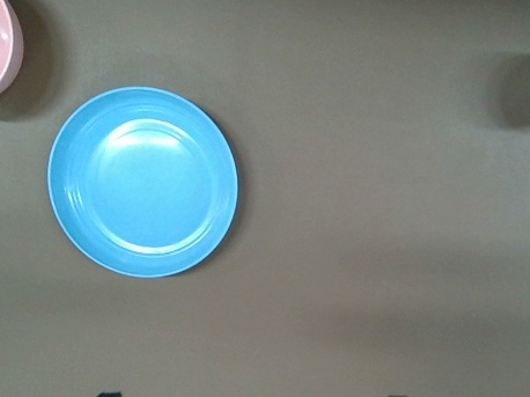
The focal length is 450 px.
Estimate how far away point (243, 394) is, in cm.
54.1
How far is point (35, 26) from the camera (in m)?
0.46
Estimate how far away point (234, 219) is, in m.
0.50
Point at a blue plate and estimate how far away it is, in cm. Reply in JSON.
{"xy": [142, 173], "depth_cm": 48.5}
